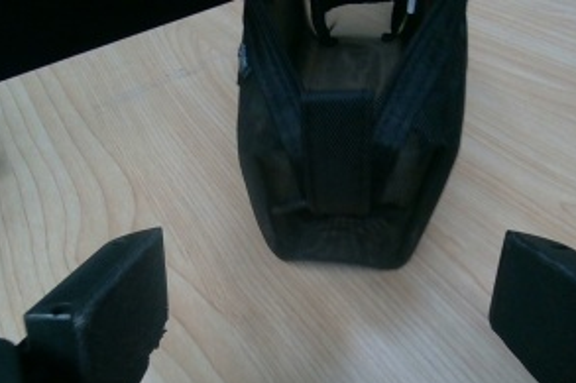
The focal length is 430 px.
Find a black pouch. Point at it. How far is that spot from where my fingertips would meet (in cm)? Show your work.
Where the fingertips would meet: at (320, 260), depth ≈ 11.2 cm
Black pouch: at (352, 101), depth ≈ 10.5 cm
Forward = object depth - fingertip depth = 10.5 - 11.2 = -0.7 cm
Right of the fingertips ≈ 0.7 cm
Down from the fingertips ≈ -3.9 cm
Straight-line distance = √(forward² + right² + down²) = √((-0.7)² + 0.7² + (-3.9)²) = 4.0 cm
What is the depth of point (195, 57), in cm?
30.1
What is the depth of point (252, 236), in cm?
18.8
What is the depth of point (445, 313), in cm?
15.6
